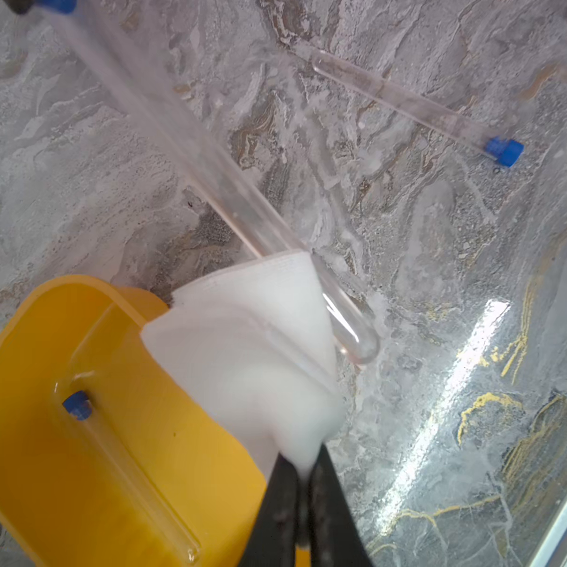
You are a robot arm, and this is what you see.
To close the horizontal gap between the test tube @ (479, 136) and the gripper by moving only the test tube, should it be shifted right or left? Left.
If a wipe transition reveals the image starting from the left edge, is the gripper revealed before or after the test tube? Before.
